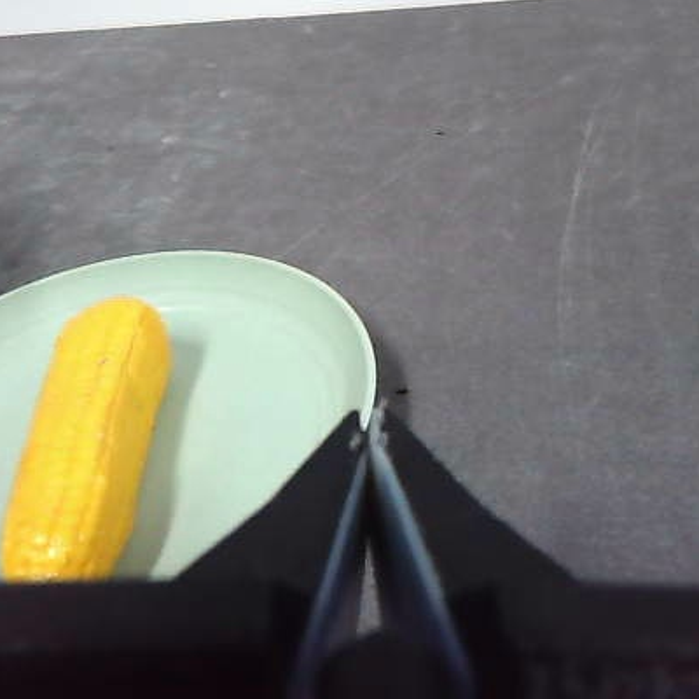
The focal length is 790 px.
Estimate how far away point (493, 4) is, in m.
0.740
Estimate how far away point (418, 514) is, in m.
0.093
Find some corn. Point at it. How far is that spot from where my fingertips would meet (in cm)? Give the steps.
Where the fingertips would meet: pixel (369, 429), depth ≈ 13.4 cm
Corn: pixel (70, 511), depth ≈ 23.2 cm
Forward = object depth − fingertip depth = 23.2 − 13.4 = 9.8 cm
Right of the fingertips ≈ -8.8 cm
Down from the fingertips ≈ 4.3 cm
Total distance = √(forward² + right² + down²) = √(9.8² + (-8.8)² + 4.3²) = 13.9 cm
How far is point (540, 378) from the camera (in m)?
0.311
